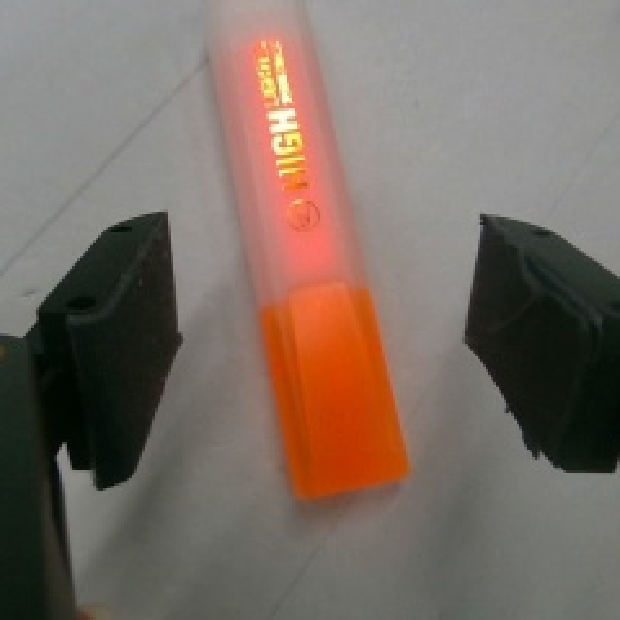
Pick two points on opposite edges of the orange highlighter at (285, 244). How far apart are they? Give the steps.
Actual size ≈ 2.3 cm
Edge pixels: (245, 253), (352, 231)
Apparent size = sqrt((352 - 245)^2 + (253 - 231)^2) = 109 px
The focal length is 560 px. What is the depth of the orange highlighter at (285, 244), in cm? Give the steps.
Distance from the camera = focal length * actual size / apparent size = 560 * 2.3 / 109 = 11.8 cm
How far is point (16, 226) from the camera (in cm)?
12.6
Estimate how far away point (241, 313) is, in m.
0.125
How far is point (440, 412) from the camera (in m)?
0.123
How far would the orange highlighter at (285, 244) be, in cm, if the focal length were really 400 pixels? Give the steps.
Distance from the camera = focal length * actual size / apparent size = 400 * 2.3 / 109 = 8.4 cm
